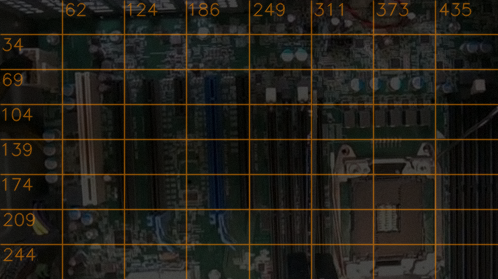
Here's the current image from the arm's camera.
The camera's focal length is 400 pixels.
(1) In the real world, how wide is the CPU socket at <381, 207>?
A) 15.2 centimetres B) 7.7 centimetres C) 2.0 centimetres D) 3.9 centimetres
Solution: B
